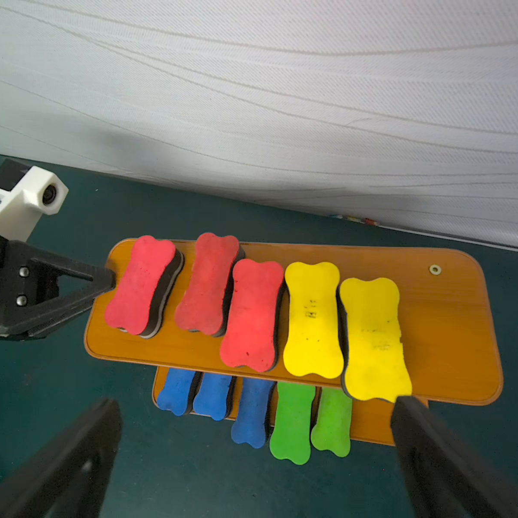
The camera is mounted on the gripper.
Q: Along the approach axis, how far is the red eraser at column 247, row 348 ahead of the jaws? (in inches) Round it.
A: 3 inches more.
Q: Give the depth of the yellow eraser at column 313, row 355 relative to the camera. (in inches) Round it.
A: 7 inches from the camera.
Q: Please say if the yellow eraser at column 313, row 355 is on the left or right of the tool.
A: Pretty sure it's right.
